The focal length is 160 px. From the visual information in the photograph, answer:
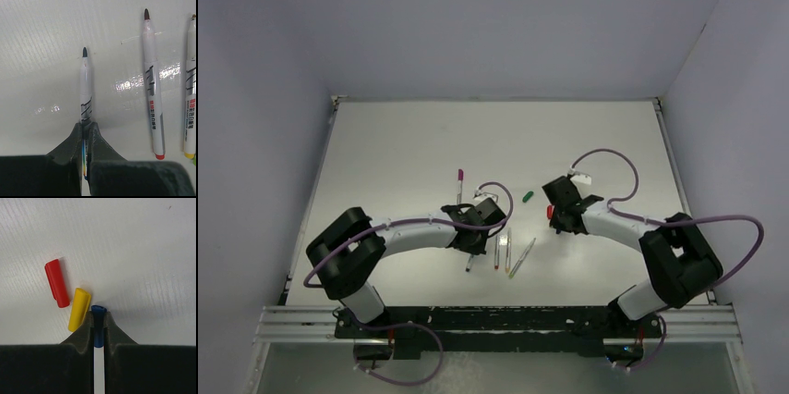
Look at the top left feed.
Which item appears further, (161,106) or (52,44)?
(161,106)

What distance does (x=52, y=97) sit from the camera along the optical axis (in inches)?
5.29

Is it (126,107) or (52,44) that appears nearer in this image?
(52,44)

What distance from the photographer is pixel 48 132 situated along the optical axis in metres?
0.150

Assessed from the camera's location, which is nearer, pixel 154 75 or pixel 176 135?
pixel 154 75

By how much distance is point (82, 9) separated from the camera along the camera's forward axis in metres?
0.107

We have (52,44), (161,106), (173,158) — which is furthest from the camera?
(173,158)

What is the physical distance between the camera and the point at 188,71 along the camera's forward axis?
0.122 m

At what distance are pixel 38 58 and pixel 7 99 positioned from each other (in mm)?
47

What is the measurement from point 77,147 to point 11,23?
9.6 centimetres

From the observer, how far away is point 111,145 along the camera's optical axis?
157 mm

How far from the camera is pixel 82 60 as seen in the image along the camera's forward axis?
0.121 m

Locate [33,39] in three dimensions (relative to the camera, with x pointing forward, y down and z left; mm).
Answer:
(114, -42, 47)

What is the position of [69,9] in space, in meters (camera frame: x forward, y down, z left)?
(0.106, -0.060, 0.019)

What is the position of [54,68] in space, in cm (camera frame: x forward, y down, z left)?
(12.4, -2.3, 3.4)

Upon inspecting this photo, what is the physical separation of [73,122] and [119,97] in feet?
0.157

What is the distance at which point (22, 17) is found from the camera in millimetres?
108

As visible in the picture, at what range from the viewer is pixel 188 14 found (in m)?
0.109

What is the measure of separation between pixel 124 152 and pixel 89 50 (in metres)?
0.107

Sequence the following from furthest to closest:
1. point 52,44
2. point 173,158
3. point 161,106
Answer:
point 173,158 > point 161,106 > point 52,44

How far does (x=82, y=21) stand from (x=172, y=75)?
8.1 centimetres

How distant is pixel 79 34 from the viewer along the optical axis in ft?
0.371

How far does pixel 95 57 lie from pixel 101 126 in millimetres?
63
